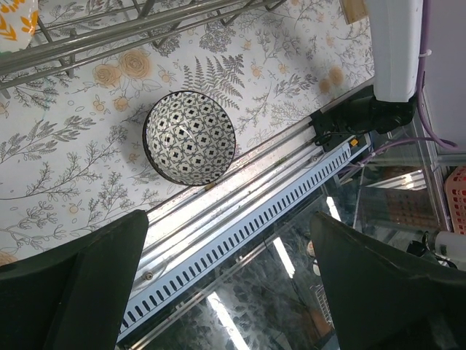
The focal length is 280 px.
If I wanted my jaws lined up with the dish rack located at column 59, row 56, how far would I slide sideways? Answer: 12.5 cm to the left.
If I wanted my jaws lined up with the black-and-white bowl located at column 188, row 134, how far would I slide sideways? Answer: 5.9 cm to the left.
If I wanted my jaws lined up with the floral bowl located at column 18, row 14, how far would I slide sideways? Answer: 17.4 cm to the left.
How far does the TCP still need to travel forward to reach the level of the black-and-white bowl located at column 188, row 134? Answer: 21.0 cm.
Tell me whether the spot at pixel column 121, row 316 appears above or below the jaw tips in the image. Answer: Below.
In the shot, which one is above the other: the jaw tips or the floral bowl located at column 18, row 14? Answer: The floral bowl located at column 18, row 14.
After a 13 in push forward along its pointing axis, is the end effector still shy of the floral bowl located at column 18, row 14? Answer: No.
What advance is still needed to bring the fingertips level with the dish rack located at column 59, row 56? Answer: 11.9 cm.
